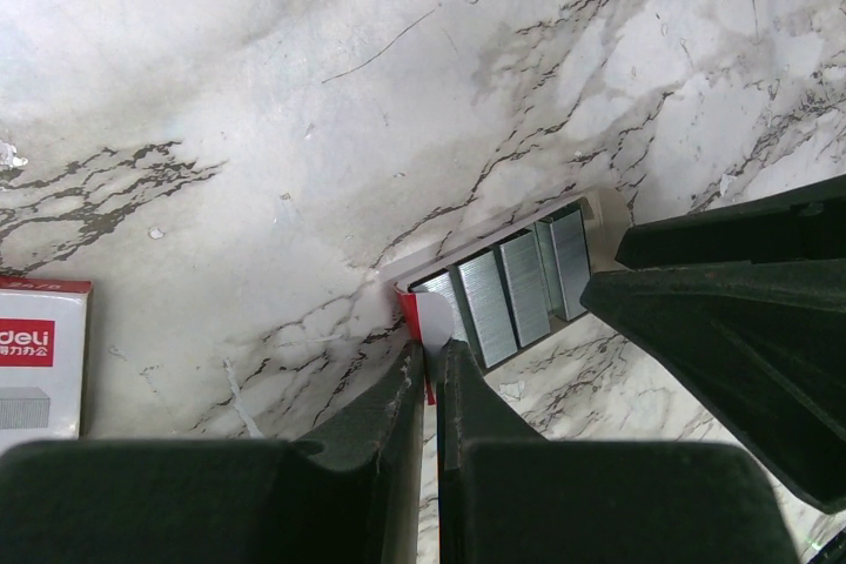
Right now, the outer box at (17,366) is 95 mm from the gripper tips.
